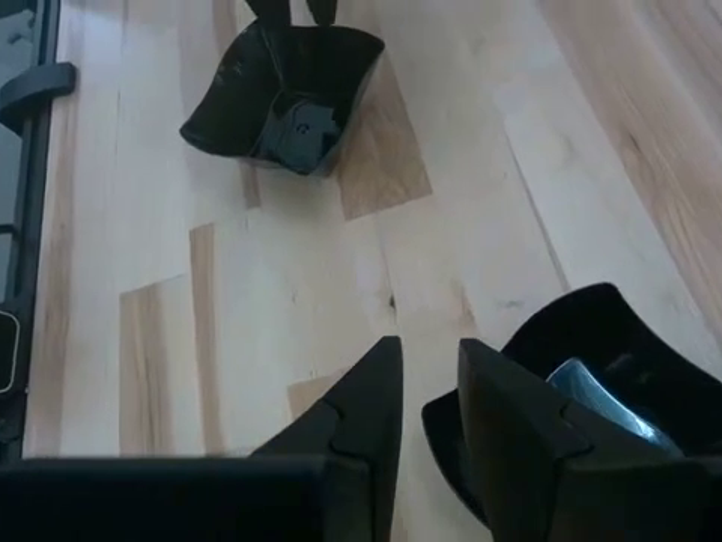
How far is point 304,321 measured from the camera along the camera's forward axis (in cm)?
23.5

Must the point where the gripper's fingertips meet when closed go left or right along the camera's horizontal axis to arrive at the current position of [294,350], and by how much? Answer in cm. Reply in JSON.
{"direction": "left", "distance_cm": 4.7}

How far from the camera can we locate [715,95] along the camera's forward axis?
0.710 feet

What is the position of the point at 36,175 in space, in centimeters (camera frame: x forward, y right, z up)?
(33.3, -21.6, 6.4)

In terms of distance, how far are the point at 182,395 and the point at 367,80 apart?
7.25 inches

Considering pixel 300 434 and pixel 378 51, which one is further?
pixel 378 51

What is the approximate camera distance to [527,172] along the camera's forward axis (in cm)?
23.0

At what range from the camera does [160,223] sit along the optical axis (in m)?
0.29

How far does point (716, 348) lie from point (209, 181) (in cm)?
26.2

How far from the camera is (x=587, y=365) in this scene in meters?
0.17

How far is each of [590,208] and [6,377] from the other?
30.2cm

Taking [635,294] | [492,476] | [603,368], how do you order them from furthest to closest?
1. [635,294]
2. [603,368]
3. [492,476]

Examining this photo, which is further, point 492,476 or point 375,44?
point 375,44

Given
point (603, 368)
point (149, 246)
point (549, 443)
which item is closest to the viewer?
point (549, 443)

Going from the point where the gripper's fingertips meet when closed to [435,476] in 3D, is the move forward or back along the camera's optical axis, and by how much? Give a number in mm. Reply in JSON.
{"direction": "forward", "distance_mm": 84}

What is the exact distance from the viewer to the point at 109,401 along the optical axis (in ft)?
0.83

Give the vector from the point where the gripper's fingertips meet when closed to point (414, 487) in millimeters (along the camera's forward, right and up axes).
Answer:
(85, 6, -67)

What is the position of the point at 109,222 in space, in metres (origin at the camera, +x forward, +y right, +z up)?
(0.299, -0.151, 0.029)

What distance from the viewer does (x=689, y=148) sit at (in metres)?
0.21

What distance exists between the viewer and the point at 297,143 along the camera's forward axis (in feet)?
0.82

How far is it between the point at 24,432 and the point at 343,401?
26.2 cm

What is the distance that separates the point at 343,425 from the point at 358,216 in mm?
189

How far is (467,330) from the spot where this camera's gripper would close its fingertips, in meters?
0.11

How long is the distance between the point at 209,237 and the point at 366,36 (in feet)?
0.44

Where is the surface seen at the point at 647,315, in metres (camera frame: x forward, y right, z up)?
(0.191, 0.116, -0.018)

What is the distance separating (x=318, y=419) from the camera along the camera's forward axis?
6.9 centimetres
